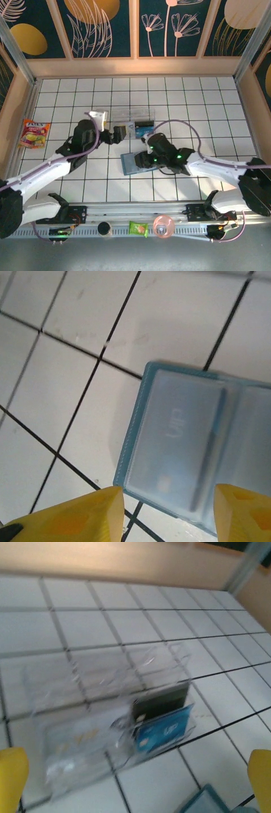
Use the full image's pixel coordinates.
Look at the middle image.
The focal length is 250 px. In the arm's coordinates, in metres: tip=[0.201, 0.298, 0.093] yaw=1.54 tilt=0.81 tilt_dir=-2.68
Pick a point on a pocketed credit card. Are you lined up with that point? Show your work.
Pocketed credit card: at (171, 436)
Going straight down, the gripper lands at: (220, 483)
Gap right in the picture ~ -0.030 m
Gap up in the picture ~ 0.032 m
Picture right, in the arm's axes = (cos(yaw), sin(yaw)) = (cos(1.54), sin(1.54)) = (0.031, 1.000)
Picture up, in the arm's axes = (-sin(yaw), cos(yaw)) = (-1.000, 0.031)
Move = gap right * picture right + gap up * picture up = -0.030 * (0.031, 1.000) + 0.032 * (-1.000, 0.031) = (-0.033, -0.029) m
Target = tip + move = (0.201, 0.298) + (-0.033, -0.029) = (0.168, 0.269) m
Length of the move = sqrt((-0.033)**2 + (-0.029)**2) = 0.044 m
Lined up (within 0.02 m)? 0.044 >= 0.02, so no
